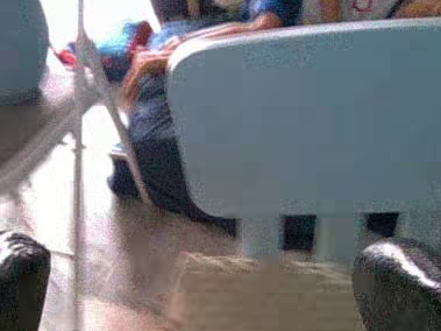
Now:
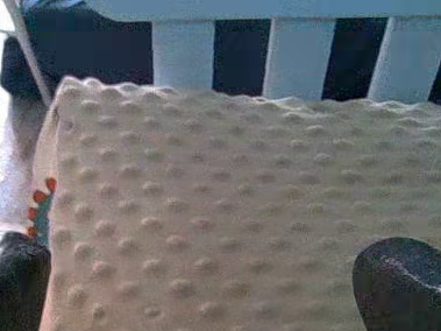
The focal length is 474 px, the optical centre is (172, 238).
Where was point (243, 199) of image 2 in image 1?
out of view
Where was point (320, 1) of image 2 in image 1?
[351, 205]
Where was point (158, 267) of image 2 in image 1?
out of view
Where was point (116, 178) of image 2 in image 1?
[220, 329]
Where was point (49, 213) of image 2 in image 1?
out of view
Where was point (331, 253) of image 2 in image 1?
out of view
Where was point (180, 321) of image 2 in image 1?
out of view
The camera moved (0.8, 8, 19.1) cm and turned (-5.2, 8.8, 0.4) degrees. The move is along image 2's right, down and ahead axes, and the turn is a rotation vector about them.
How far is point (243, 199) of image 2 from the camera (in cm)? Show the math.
Same point in image 1: out of view, so can't triangulate
Estimated depth ≈ 26.8 cm
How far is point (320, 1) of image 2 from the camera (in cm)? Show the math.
Same point in image 1: (351, 205)
Lens distortion: small
With the camera's turn undone = (351, 205) rotated by (5.2, -8.8, -0.4) degrees = (273, 163)
Parallax in y = 163 - 1 = 162 px
Pixels from centre = 163 - 238 = -75 px
Depth = (focal length * move down - pixels from centre * move ahead) / parallax = (474 * 8 - (-75) * 19.1) / 162 = (3792 - (-1432.5)) / 162 = 5224.5 / 162 = 32.2 cm
